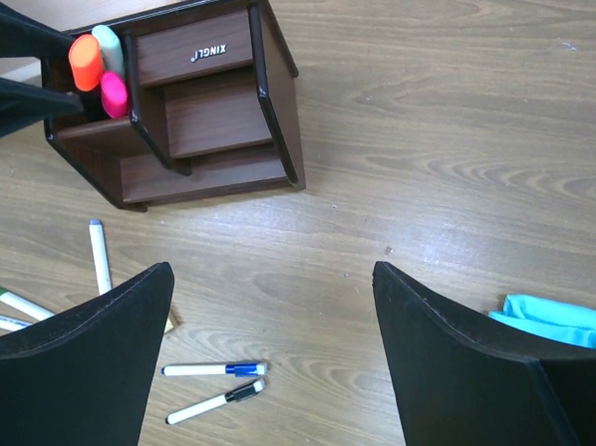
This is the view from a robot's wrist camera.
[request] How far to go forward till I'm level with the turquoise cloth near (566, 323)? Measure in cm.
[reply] 5.7 cm.
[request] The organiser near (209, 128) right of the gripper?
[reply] No.
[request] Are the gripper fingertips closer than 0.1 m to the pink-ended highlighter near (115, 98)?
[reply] No.
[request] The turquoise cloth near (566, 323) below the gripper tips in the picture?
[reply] Yes.
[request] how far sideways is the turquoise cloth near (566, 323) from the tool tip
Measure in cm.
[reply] 23.7 cm to the right.
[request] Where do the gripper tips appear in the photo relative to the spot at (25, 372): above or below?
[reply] Above.
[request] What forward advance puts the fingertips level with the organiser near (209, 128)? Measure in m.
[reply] 0.191 m.
